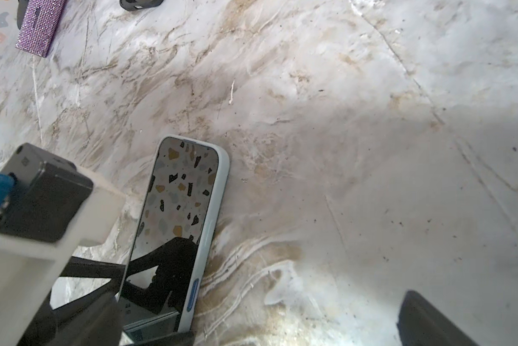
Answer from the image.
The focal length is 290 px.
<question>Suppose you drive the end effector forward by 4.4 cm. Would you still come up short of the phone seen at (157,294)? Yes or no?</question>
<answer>Yes</answer>
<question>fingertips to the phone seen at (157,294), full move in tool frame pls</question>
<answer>2.9 in to the left, 3.9 in down, 3.2 in forward</answer>
